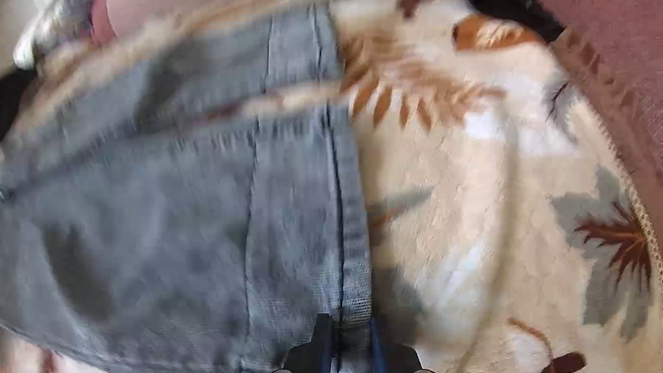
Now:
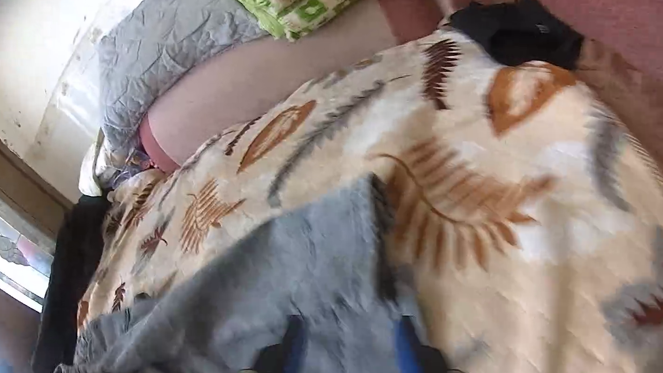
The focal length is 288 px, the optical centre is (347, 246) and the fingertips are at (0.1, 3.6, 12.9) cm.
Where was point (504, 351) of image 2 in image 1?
[451, 207]
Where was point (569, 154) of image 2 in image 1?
[525, 84]
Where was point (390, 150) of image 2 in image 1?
[354, 26]
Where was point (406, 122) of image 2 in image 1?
[374, 15]
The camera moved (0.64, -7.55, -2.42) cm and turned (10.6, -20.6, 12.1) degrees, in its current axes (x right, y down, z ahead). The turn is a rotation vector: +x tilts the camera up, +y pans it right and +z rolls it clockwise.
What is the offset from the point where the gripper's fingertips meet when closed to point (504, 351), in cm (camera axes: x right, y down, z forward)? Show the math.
Same point in image 1: (451, 207)
Lens distortion: too large to triangulate
Depth ≈ 14.5 cm
Right of the camera ≈ 9.4 cm
Down from the camera ≈ 6.2 cm
From the fingertips = (right, down, depth) - fingertips = (9.4, 6.2, 14.5) - (0.1, 3.6, 12.9) = (9.3, 2.6, 1.6) cm
Would closing now pinch that exact spot? no
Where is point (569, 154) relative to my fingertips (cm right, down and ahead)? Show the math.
Same point in image 1: (525, 84)
Lens distortion: too large to triangulate
Depth ≈ 18.4 cm
Right of the camera ≈ 19.2 cm
Down from the camera ≈ -7.9 cm
From the fingertips = (right, down, depth) - fingertips = (19.2, -7.9, 18.4) - (0.1, 3.6, 12.9) = (19.1, -11.5, 5.5) cm
Would closing now pinch that exact spot? no
